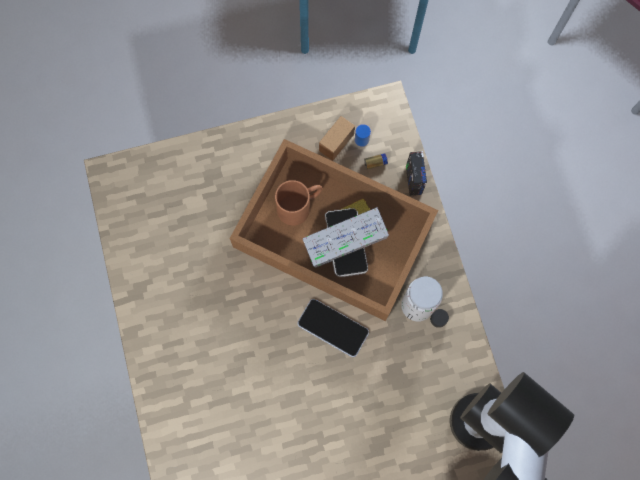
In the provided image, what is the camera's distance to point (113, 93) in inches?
106.82

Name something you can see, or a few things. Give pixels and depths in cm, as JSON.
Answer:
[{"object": "box", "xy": [336, 138], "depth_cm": 177.9}]

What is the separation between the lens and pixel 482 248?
2.57 metres

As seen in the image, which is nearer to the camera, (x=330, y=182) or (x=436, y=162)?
(x=330, y=182)

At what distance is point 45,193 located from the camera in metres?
2.61

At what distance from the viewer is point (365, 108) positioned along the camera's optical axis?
1.86m

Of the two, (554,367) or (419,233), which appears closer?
(419,233)

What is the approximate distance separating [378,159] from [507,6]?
1.33 meters

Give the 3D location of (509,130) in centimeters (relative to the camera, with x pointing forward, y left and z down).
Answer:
(268.7, -65.2, -37.7)

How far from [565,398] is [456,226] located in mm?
643

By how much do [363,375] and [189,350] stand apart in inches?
15.04

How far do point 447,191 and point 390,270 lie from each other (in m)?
0.95

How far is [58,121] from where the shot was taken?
105.63 inches

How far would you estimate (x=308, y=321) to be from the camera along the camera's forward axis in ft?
5.61

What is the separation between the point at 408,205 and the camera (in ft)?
5.68

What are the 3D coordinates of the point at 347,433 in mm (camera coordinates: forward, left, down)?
(1653, -58, 410)

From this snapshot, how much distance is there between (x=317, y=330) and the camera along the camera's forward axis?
1.70m

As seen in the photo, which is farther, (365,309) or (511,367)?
(511,367)
